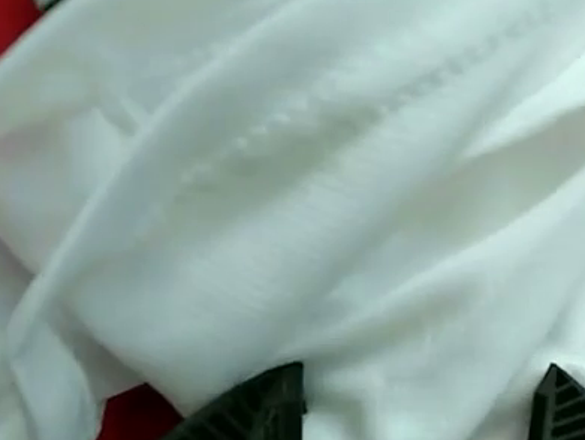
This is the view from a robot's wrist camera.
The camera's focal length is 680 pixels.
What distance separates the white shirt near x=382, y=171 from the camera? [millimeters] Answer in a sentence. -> Along the camera's viewing axis, the white shirt near x=382, y=171 is 140 mm out.
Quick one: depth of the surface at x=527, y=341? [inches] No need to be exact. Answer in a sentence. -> From the lens, the surface at x=527, y=341 is about 6 in away.
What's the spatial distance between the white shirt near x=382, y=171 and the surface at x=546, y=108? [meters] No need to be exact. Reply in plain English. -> Straight-line distance, the white shirt near x=382, y=171 to the surface at x=546, y=108: 0.04 m.
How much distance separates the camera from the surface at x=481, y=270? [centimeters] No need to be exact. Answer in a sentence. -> Measured from the camera, the surface at x=481, y=270 is 14 cm away.
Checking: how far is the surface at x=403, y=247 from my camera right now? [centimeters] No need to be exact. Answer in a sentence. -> The surface at x=403, y=247 appears at a camera distance of 15 cm.
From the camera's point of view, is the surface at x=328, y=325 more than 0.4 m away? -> no
